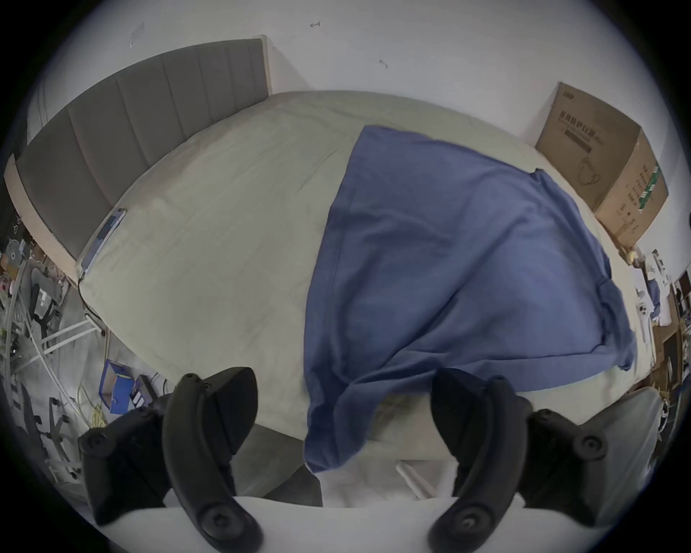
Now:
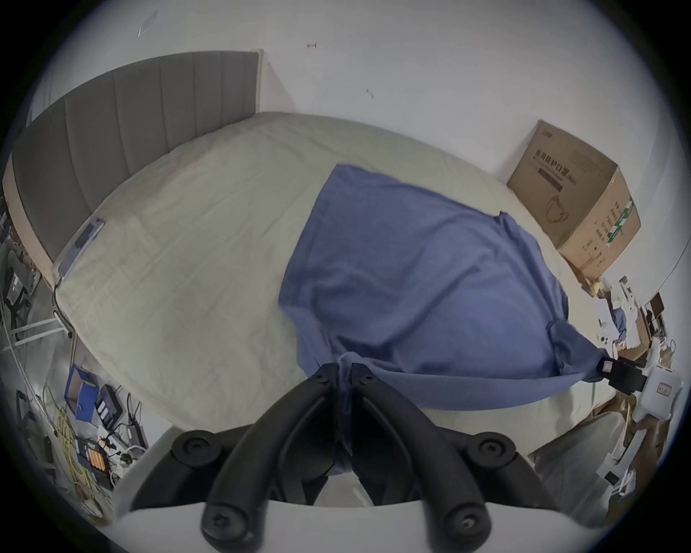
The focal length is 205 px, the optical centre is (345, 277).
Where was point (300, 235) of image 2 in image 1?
[339, 187]
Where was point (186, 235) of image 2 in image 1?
[215, 201]
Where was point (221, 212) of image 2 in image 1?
[251, 176]
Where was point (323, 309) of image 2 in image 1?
[375, 254]
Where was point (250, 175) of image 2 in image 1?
[276, 143]
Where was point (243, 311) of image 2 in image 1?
[284, 264]
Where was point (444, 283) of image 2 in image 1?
[495, 231]
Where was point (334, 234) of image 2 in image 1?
[375, 184]
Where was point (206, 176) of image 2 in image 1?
[229, 151]
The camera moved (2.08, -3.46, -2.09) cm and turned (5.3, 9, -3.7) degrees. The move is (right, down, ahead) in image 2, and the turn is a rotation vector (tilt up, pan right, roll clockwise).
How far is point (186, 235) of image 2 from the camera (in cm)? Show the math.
Match in image 1: (215, 201)
Lens distortion: too large to triangulate
Depth by eye ≈ 22.9 cm
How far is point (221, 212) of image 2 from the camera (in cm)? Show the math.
Match in image 1: (251, 176)
Lens distortion: too large to triangulate
Depth by eye ≈ 26.7 cm
